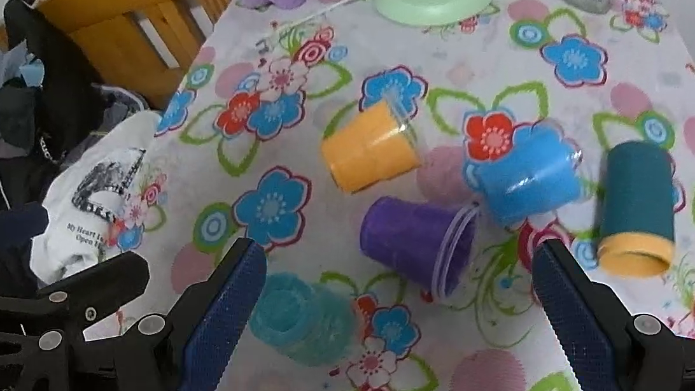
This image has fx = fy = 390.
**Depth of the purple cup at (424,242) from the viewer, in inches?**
It's 10.5 in away.

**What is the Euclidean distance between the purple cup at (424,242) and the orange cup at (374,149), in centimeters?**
They're about 9.9 cm apart.

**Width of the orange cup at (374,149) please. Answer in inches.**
Looks like 3.2 in.

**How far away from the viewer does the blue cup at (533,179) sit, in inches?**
11.5 in from the camera.

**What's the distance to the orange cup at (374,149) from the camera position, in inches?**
I'd estimate 13.1 in.

